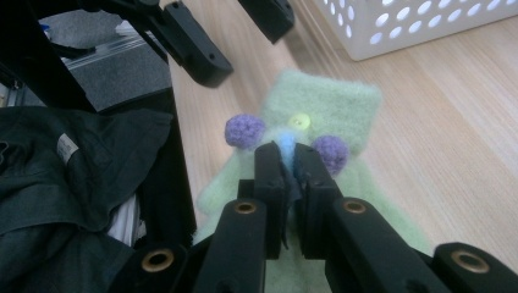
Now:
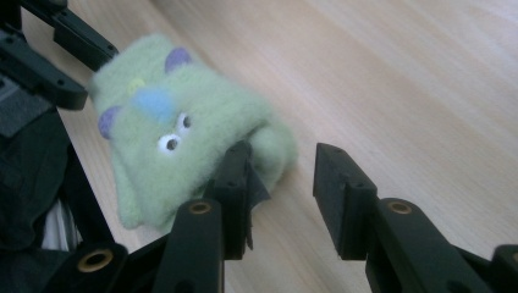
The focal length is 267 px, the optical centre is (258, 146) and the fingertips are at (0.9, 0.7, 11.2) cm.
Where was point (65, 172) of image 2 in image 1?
[149, 171]
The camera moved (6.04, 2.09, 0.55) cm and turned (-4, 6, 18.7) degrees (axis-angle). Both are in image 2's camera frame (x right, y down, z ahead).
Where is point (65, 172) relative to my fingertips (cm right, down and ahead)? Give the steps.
In image 1: (149, 171)
Lens distortion: small
With the camera's turn undone = (149, 171) rotated by (4, -6, -18.7) degrees = (128, 193)
Shift in x = 128 - 65 = 63 px
Pixels from centre = 128 - 258 = -130 px
Depth = (focal length · move right - pixels from centre · move ahead) / shift = (267 · 6.04 - (-130) · 0.55) / 63 = (1612.68 - (-71.5)) / 63 = 1684.18 / 63 = 26.7 cm
Right of the camera ≈ -19.6 cm
Down from the camera ≈ 2.7 cm
Offset = (right, down, depth) - fingertips = (-19.6, 2.7, 26.7) - (0.9, 0.7, 11.2) = (-20.5, 2.0, 15.5) cm
Would closing now pinch that exact spot? no
